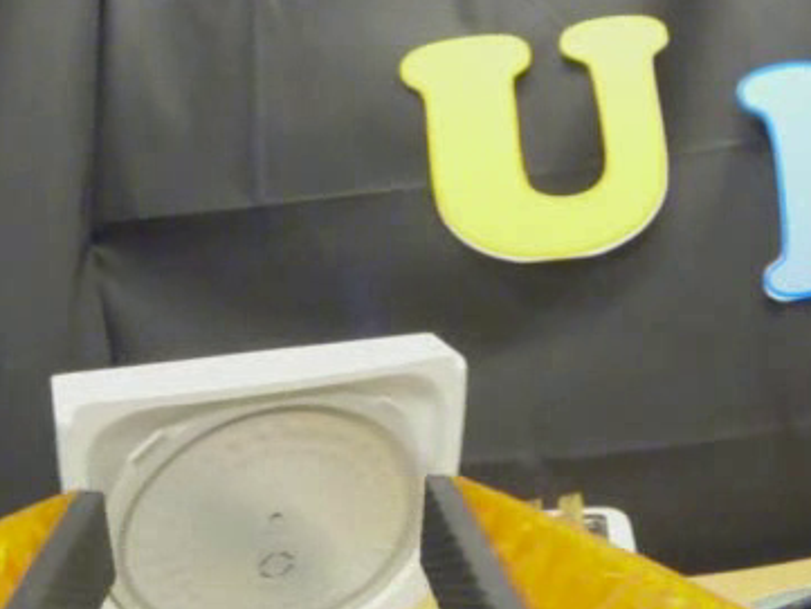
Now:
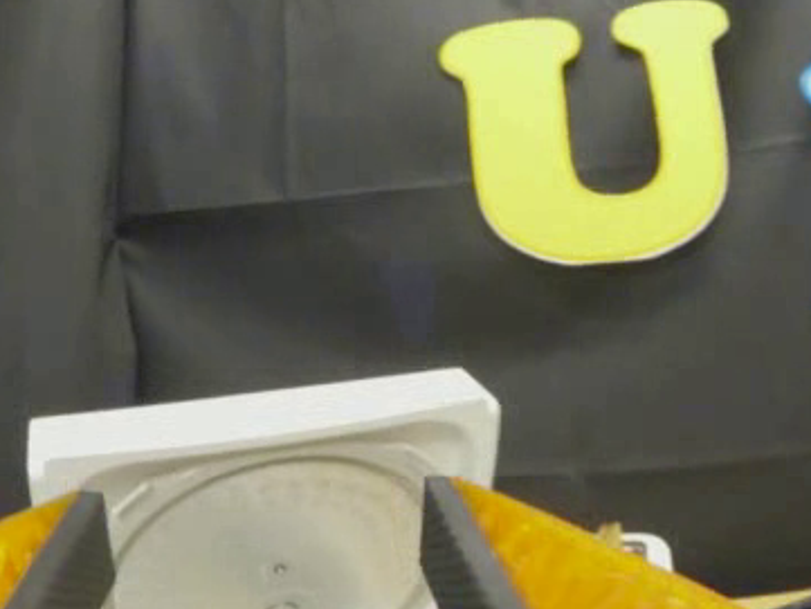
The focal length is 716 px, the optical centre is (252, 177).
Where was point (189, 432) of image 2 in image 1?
[191, 383]
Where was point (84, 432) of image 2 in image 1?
[97, 385]
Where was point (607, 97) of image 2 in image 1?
[556, 107]
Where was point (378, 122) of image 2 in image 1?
[342, 131]
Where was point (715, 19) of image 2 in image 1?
[656, 33]
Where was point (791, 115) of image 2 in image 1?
[728, 122]
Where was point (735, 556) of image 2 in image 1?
[693, 529]
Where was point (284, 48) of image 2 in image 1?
[252, 62]
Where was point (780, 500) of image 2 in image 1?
[733, 478]
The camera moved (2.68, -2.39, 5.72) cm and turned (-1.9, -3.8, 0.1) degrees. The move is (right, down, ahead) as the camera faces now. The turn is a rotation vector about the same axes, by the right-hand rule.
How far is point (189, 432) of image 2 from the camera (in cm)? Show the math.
Same point in image 1: (191, 383)
Lens distortion: too large to triangulate
Depth by eye: about 32.3 cm
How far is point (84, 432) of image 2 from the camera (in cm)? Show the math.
Same point in image 1: (97, 385)
Lens distortion: too large to triangulate
Depth by eye: about 32.3 cm
